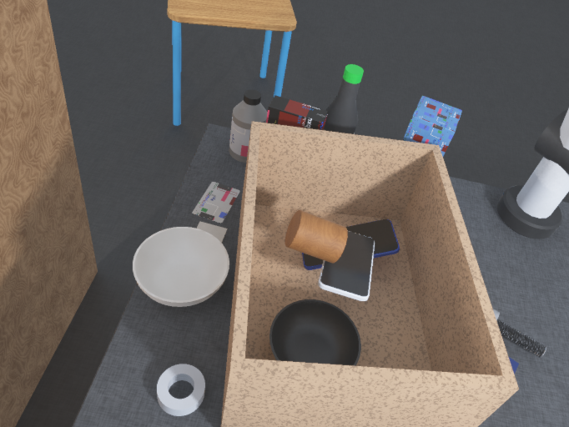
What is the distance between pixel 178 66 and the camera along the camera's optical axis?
1.792m

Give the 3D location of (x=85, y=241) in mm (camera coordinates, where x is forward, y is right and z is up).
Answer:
(1333, -519, -73)

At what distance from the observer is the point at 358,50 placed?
2.627 metres

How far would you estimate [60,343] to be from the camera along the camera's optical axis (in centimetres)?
131.7

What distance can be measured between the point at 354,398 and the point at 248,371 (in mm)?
126

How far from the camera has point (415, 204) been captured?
2.736 feet

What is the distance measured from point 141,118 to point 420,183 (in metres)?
1.431

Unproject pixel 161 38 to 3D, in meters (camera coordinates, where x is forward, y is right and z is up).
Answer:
(2.404, -0.587, 0.835)

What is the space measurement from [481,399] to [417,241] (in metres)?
0.310

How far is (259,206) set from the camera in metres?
0.878

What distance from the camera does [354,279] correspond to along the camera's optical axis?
69.6 cm

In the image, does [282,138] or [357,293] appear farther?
[282,138]

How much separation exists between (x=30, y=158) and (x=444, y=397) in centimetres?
83.4

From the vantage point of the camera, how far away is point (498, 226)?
93.8 centimetres

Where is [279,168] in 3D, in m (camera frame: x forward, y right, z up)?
(0.816, -0.009, 0.074)

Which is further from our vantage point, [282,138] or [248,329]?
[282,138]

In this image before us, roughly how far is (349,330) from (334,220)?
23.3 centimetres

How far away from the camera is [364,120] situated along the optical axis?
219.7cm

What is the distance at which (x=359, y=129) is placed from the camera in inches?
84.43

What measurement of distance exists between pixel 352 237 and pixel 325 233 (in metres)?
0.115
